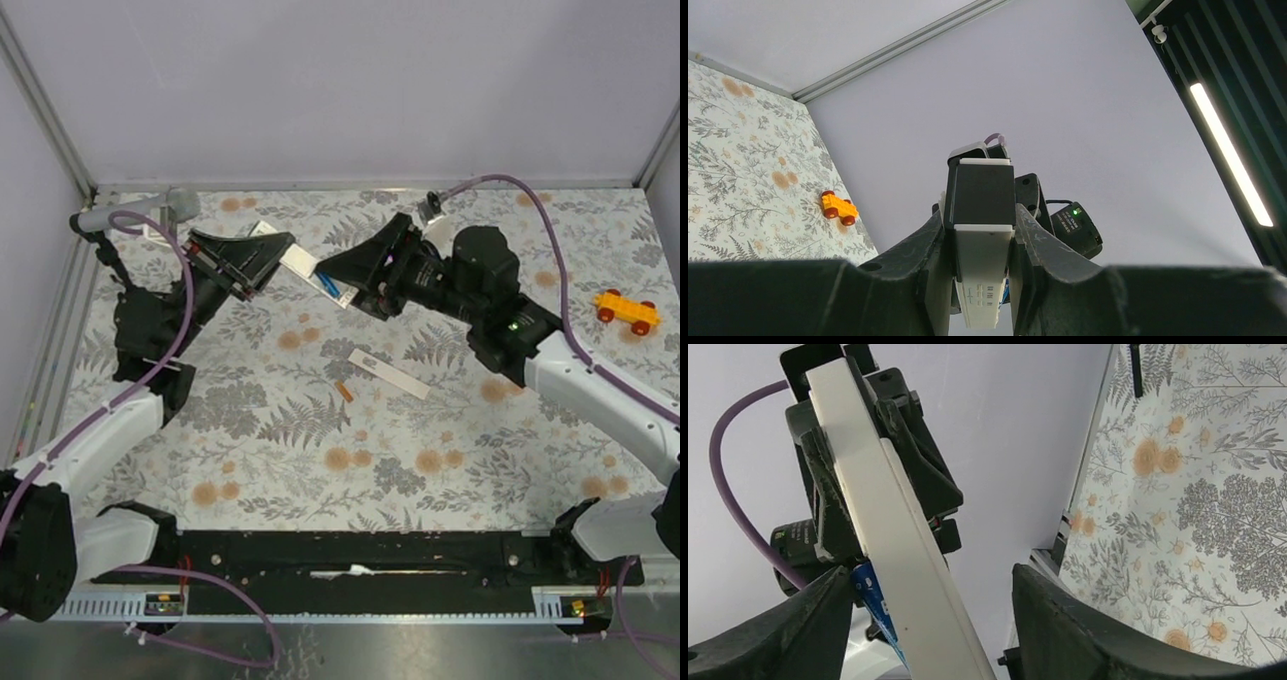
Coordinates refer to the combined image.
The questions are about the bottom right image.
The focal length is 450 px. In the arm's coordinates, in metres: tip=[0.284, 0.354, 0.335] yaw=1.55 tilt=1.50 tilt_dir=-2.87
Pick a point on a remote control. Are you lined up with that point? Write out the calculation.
Remote control: pixel (893, 550)
Spot straight below the gripper: (931, 574)
Error right in the picture ≈ 0.008 m (measured in the arm's xy plane; from this camera angle, the point appears left of the landing spot)
Error up in the picture ≈ 0.005 m
Picture right, in the arm's axes = (cos(yaw), sin(yaw)) = (cos(1.55), sin(1.55)) = (0.021, 1.000)
Picture up, in the arm's axes = (-sin(yaw), cos(yaw)) = (-1.000, 0.021)
Move = error right × picture right + error up × picture up = 0.008 × (0.021, 1.000) + 0.005 × (-1.000, 0.021) = (-0.005, 0.008) m
Target = tip + move = (0.284, 0.354) + (-0.005, 0.008) = (0.279, 0.362) m
Distance to move = √((-0.005)² + 0.008²) = 0.009 m
Lined up (within 0.02 m)? 0.009 < 0.02, so yes
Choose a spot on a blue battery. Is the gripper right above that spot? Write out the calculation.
Blue battery: pixel (871, 599)
Spot straight below the gripper: (931, 574)
Error right in the picture ≈ -0.007 m
Error up in the picture ≈ -0.007 m
Picture right, in the arm's axes = (cos(yaw), sin(yaw)) = (cos(1.55), sin(1.55)) = (0.021, 1.000)
Picture up, in the arm's axes = (-sin(yaw), cos(yaw)) = (-1.000, 0.021)
Move = error right × picture right + error up × picture up = -0.007 × (0.021, 1.000) + (-0.007) × (-1.000, 0.021) = (0.007, -0.007) m
Target = tip + move = (0.284, 0.354) + (0.007, -0.007) = (0.291, 0.347) m
Distance to move = √(0.007² + (-0.007)²) = 0.010 m
Lined up (within 0.02 m)? 0.010 < 0.02, so yes
